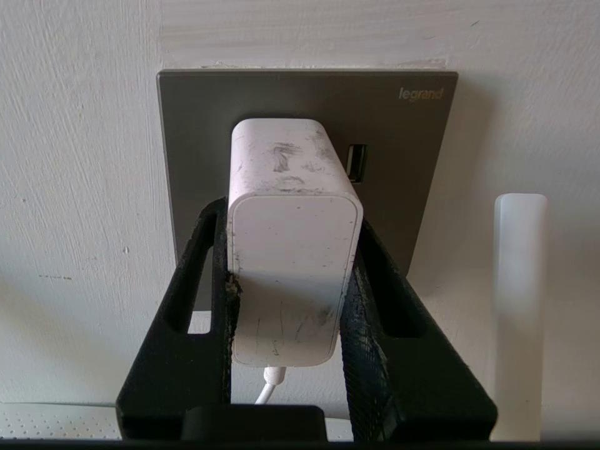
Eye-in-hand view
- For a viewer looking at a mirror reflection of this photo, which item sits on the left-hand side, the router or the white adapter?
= the white adapter
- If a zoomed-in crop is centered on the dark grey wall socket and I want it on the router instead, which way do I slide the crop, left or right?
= left
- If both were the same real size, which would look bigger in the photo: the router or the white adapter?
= the white adapter
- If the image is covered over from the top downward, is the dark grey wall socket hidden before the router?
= yes
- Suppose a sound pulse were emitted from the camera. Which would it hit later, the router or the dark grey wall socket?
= the router
